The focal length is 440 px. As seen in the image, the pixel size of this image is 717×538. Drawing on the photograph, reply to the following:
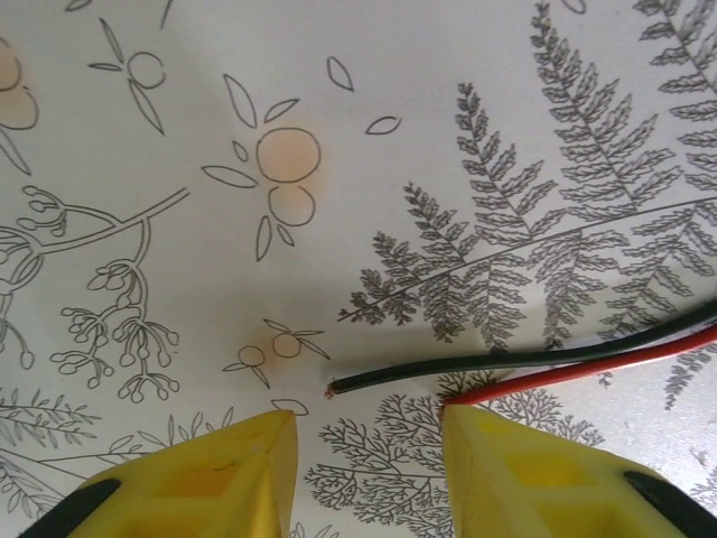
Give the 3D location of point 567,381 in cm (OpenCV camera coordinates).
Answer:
(4.9, 2.7, 10.4)

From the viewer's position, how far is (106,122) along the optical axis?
0.279 ft

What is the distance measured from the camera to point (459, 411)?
0.087 meters

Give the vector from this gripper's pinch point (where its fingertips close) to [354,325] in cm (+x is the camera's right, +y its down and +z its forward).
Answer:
(-0.4, -2.2, 0.6)

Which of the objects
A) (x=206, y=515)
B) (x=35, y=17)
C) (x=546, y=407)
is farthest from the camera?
(x=546, y=407)

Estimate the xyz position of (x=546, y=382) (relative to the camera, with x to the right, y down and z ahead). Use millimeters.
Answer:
(43, 27, 102)

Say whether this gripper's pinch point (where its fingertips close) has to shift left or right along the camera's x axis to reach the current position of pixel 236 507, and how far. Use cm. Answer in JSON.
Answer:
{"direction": "left", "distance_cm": 1.9}

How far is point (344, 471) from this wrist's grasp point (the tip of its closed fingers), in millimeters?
30

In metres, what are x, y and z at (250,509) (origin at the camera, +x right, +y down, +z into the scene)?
(-0.016, 0.034, 0.062)

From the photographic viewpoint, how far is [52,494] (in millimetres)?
122

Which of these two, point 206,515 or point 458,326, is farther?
point 458,326

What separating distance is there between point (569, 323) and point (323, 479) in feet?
0.246

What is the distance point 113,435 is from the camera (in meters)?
0.114

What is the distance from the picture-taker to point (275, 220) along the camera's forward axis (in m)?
0.091

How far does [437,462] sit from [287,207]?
76 millimetres

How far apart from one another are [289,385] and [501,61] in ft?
0.274

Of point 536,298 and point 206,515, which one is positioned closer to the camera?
point 206,515

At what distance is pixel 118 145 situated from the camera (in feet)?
0.284

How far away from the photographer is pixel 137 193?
0.296ft

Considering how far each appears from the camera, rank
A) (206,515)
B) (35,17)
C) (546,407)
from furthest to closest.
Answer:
(546,407) > (35,17) > (206,515)

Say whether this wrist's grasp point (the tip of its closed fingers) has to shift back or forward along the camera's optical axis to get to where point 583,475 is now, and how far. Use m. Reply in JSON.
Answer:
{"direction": "back", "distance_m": 0.029}

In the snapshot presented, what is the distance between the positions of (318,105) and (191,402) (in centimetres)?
7.8

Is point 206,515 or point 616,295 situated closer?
point 206,515

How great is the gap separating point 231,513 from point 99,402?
73mm

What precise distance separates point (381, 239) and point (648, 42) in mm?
60

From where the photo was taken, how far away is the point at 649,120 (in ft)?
0.271

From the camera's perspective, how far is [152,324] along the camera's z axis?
0.332 ft
